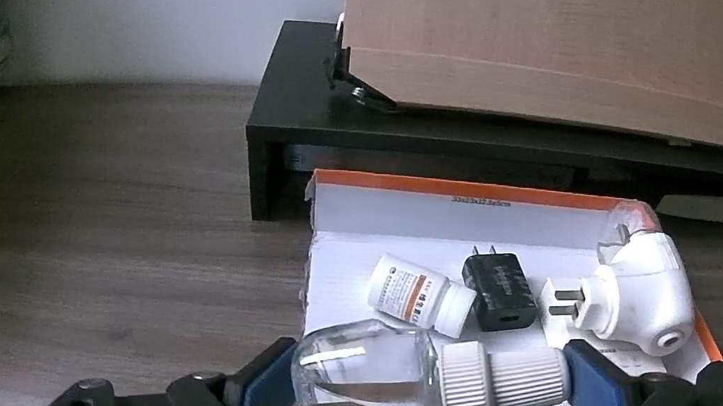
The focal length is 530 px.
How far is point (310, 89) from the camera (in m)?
0.34
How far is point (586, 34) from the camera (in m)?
0.36
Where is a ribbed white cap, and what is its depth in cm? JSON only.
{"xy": [464, 375], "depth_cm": 12.7}
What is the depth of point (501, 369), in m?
0.13
